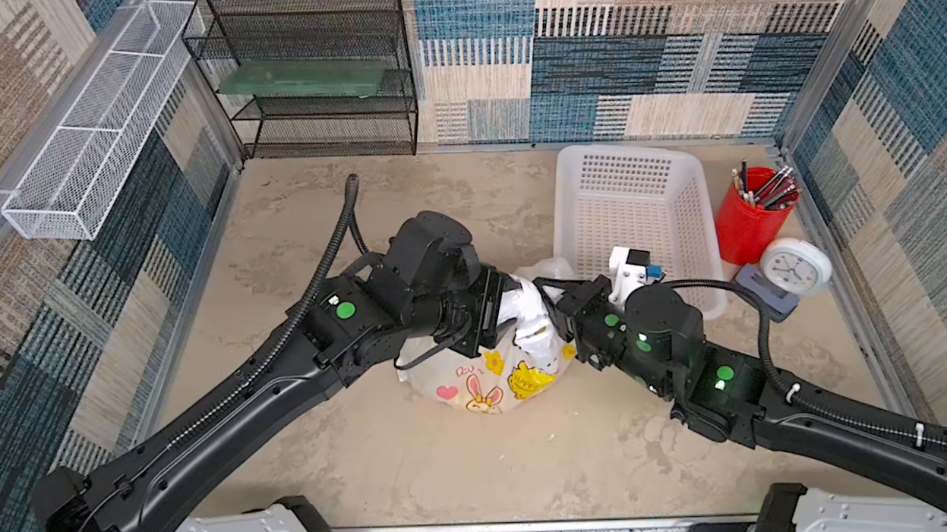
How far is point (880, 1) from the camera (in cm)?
97.8
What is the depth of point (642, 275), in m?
0.696
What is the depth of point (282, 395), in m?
0.446
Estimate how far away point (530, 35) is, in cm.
107.4
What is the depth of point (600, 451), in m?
0.842
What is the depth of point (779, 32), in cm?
107.4
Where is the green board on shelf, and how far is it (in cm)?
(276, 78), 98.9 cm
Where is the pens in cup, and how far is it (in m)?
(780, 190), 0.970 m
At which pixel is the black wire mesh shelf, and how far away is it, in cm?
(304, 67), 108.2 cm
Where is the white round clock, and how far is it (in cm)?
(800, 267), 96.2 cm
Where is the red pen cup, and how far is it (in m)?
(749, 233), 0.987 m
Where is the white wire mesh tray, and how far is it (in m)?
(58, 199), 0.705 m
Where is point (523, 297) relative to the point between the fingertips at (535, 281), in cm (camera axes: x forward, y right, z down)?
-5.0, -1.7, 1.2
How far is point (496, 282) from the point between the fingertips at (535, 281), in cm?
11.7
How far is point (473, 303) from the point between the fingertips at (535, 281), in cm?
14.5
